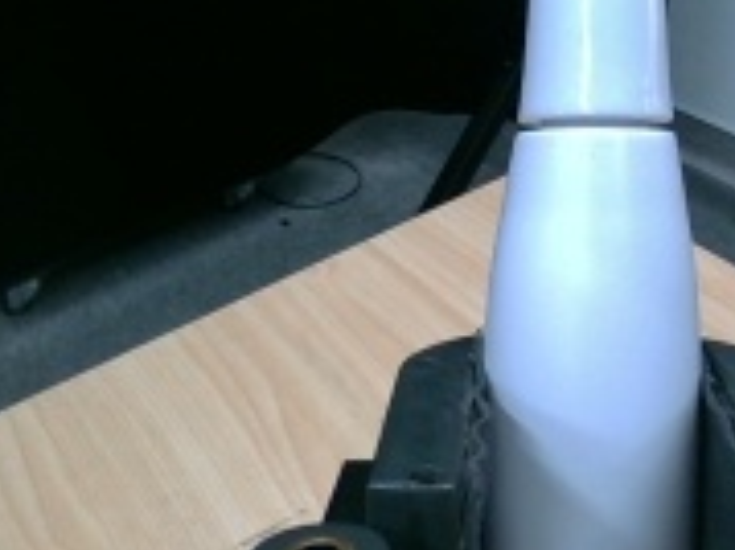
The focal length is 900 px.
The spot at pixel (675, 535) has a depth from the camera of 0.087 m.
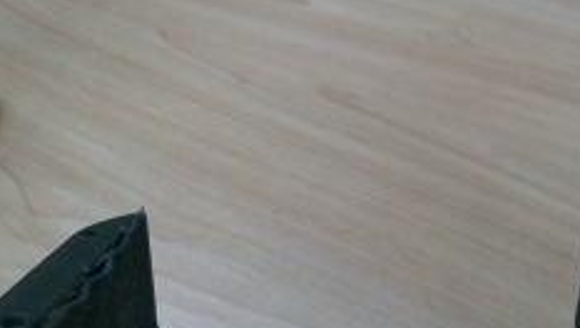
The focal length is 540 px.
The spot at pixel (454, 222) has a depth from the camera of 0.195 m.
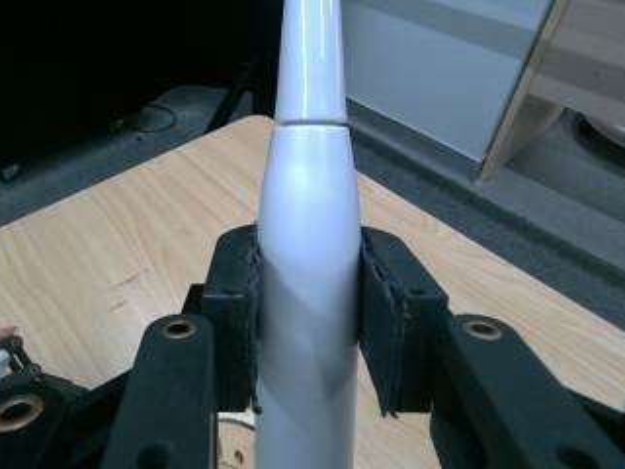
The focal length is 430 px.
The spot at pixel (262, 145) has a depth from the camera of 0.531 m.
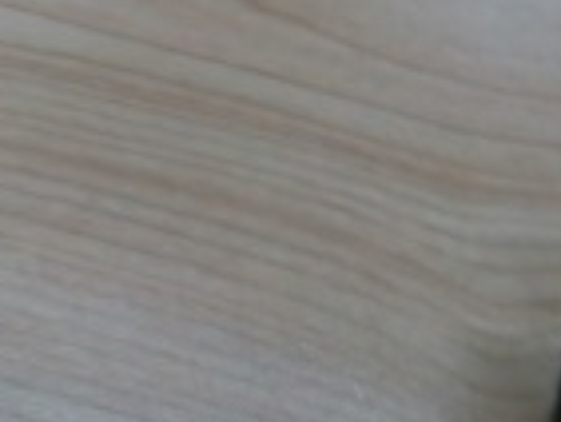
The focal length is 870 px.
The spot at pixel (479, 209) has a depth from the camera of 0.122 m.
